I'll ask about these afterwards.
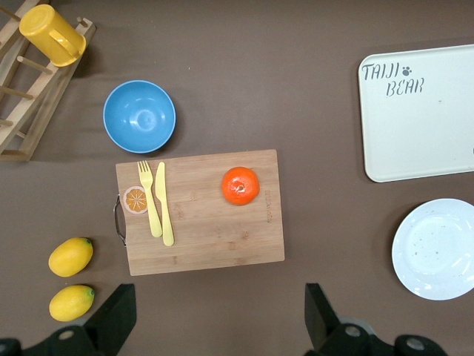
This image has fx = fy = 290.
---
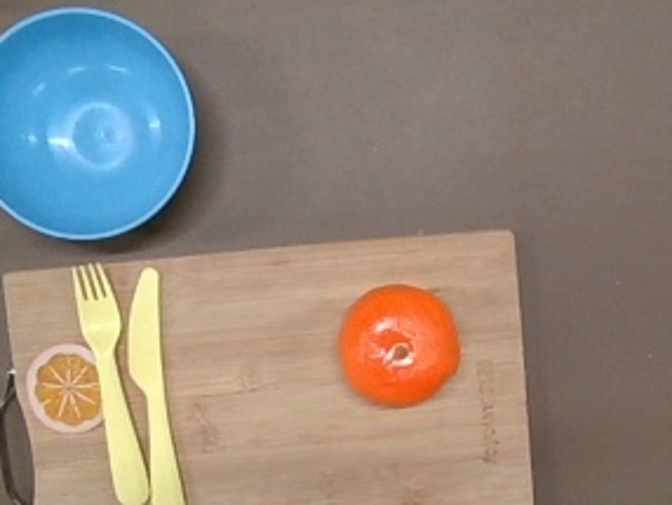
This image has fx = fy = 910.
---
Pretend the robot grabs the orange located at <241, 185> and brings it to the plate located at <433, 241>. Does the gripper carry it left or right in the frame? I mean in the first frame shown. Right.
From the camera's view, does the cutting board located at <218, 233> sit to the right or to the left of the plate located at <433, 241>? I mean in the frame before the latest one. Left.
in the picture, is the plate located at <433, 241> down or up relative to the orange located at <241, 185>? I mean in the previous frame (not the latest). Down.
